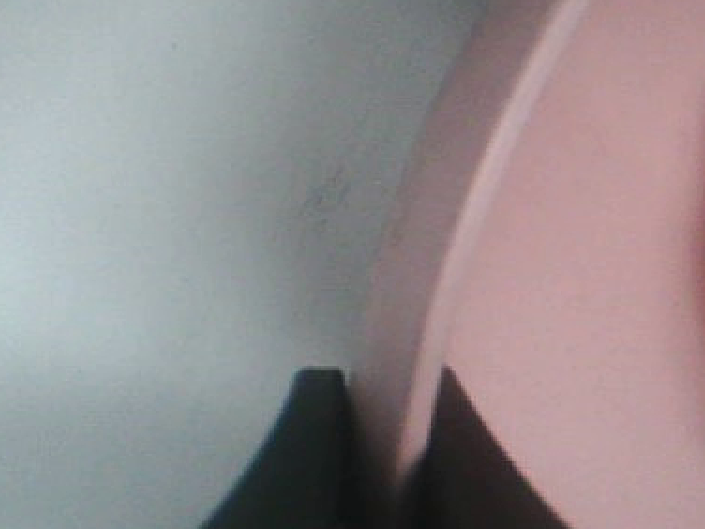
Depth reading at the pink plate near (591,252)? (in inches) 5.3 in
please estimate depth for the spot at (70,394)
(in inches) 8.4 in
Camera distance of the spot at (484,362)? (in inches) 4.9 in
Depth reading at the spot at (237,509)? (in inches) 3.4 in
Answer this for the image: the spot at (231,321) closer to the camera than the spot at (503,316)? no
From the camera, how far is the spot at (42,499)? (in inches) 8.5 in
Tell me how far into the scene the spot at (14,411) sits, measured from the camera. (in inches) 8.2 in
